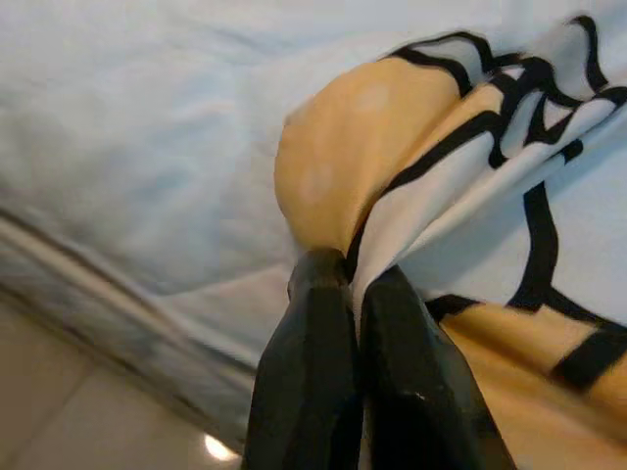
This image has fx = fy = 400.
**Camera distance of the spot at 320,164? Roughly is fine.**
10 cm

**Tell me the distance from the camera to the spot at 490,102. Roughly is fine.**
10 cm

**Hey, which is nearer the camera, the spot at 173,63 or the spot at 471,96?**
the spot at 471,96

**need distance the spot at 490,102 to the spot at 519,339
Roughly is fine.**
6 cm

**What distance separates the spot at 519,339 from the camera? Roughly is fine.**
9 cm

